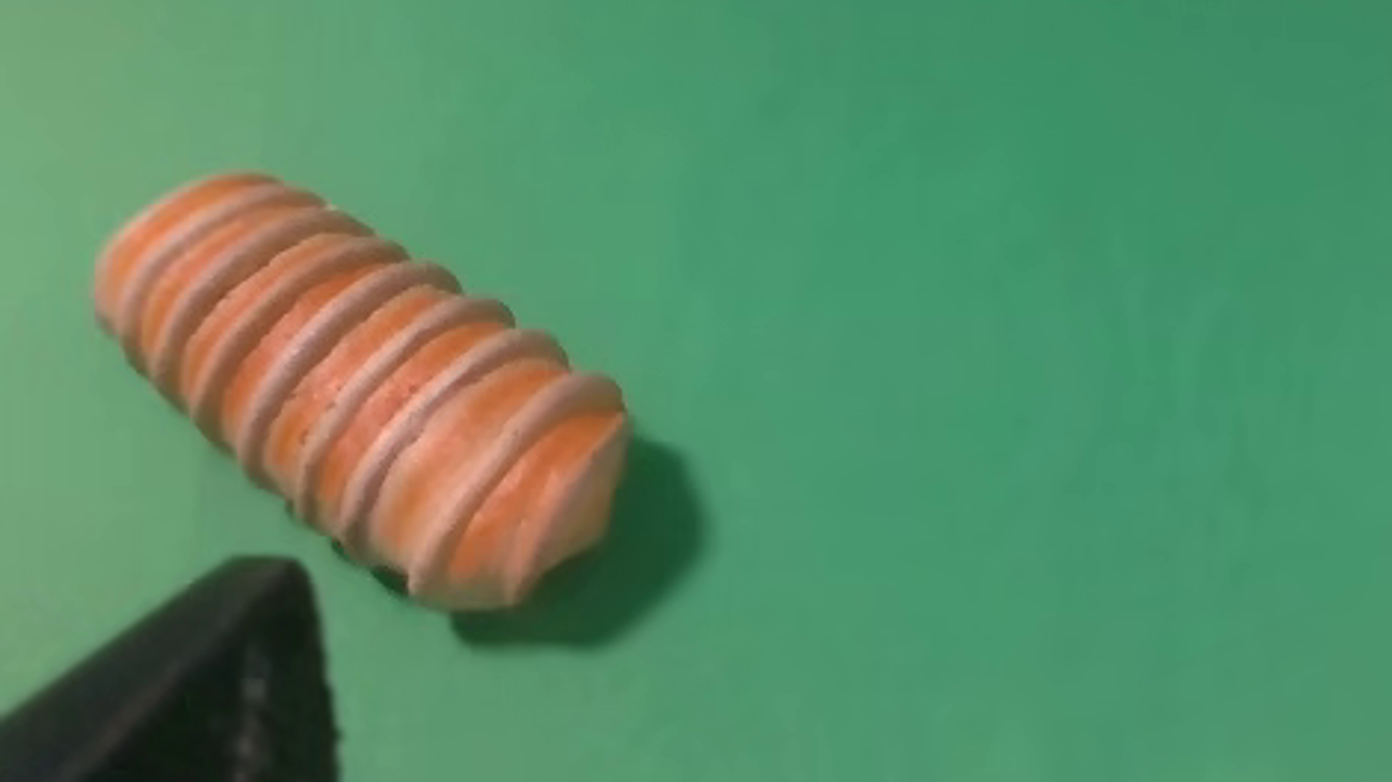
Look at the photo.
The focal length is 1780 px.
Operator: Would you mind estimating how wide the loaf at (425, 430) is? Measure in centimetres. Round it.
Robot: 6 centimetres
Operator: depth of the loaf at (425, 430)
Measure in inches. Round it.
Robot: 15 inches
